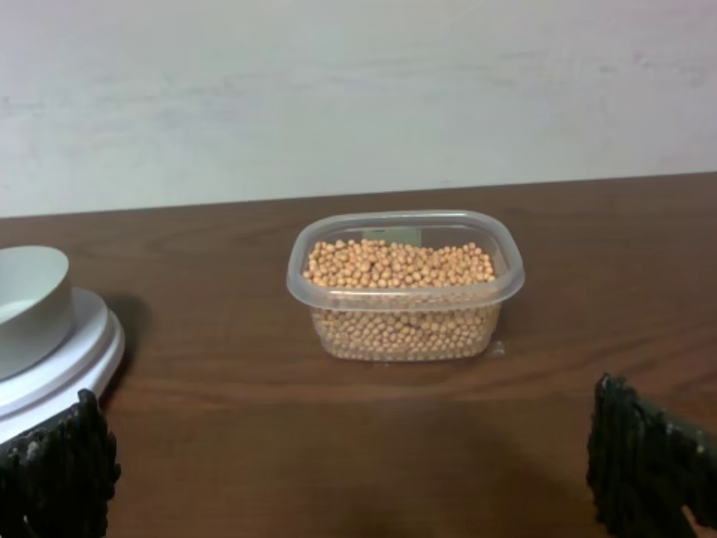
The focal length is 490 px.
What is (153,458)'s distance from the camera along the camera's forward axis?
0.963 ft

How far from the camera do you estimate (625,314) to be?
38.3 centimetres

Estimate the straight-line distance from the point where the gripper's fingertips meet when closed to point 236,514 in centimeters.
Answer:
20.3

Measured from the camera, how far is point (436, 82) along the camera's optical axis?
1.808 feet

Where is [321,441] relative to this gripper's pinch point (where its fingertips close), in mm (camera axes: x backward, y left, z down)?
(-203, 19, 72)

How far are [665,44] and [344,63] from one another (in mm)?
346

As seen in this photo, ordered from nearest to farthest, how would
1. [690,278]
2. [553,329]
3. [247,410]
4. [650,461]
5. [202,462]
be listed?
[650,461] < [202,462] < [247,410] < [553,329] < [690,278]

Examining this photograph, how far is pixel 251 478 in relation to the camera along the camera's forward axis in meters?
0.279

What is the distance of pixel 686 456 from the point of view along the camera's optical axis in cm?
7.0

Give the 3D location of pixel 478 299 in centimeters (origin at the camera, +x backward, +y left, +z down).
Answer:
(-30.3, -7.4, 1.9)

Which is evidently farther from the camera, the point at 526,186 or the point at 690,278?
the point at 526,186

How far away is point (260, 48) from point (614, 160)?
43.8 centimetres

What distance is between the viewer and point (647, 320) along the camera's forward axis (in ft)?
1.229

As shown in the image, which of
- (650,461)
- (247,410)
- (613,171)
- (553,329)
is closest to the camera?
(650,461)

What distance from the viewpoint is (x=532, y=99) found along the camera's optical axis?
0.559 metres

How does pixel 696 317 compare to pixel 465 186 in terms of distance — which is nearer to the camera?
pixel 696 317

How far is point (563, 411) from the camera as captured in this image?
0.306 meters

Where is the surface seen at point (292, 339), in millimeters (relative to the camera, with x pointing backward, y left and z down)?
(-382, 53, 56)

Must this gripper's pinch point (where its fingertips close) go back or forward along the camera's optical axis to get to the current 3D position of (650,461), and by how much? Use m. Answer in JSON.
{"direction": "back", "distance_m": 0.021}

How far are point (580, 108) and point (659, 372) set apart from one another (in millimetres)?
350

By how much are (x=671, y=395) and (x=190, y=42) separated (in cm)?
55.7

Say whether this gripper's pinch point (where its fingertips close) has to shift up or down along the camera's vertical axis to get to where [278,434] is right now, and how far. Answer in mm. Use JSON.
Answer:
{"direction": "down", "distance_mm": 70}

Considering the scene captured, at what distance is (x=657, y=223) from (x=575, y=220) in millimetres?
78

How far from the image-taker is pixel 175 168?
0.605 m

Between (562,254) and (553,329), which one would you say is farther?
(562,254)

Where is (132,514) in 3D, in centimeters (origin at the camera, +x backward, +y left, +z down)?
(-26.2, 12.6, 13.6)

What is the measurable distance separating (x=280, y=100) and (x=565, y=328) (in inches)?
15.57
